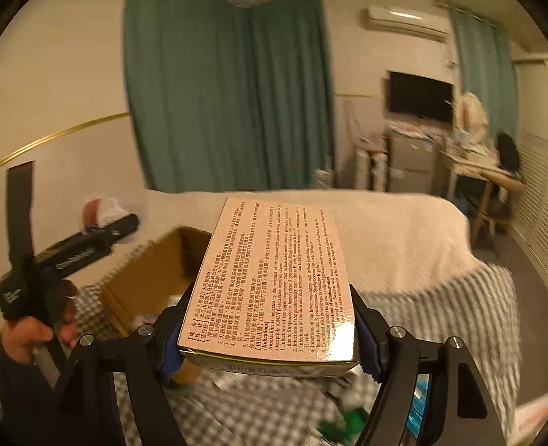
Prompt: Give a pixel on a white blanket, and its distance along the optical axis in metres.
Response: 398,238, 0.52 m

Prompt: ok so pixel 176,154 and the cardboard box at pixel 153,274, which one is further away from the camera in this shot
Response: pixel 176,154

